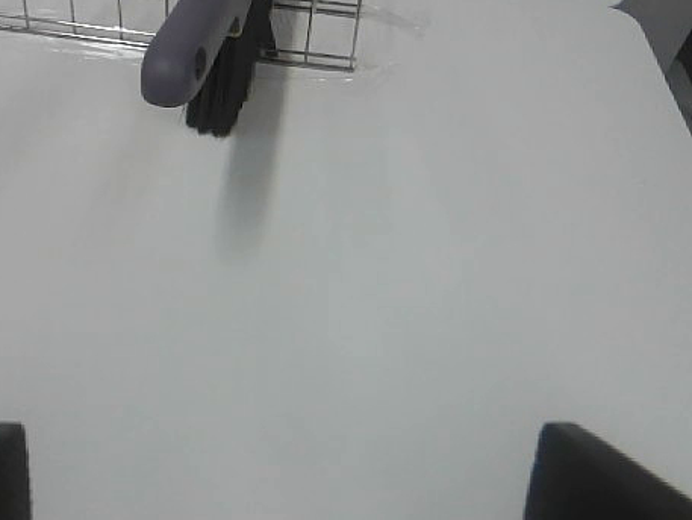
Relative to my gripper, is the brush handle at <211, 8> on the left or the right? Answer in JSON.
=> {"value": "left"}
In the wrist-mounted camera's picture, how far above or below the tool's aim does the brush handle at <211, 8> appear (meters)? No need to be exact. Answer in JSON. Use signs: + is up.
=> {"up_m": 0.06}
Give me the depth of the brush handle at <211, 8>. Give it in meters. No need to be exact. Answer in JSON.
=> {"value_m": 0.41}
